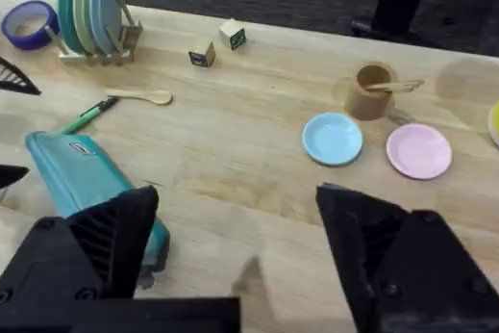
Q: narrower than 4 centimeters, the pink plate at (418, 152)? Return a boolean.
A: False
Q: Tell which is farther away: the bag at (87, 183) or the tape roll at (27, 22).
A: The tape roll.
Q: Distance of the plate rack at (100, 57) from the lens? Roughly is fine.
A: Roughly 23 inches.
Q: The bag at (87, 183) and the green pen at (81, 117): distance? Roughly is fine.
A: Roughly 7 inches.
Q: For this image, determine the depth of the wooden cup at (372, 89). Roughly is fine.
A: Roughly 18 inches.
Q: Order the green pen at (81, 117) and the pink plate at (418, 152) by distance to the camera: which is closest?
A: The pink plate.
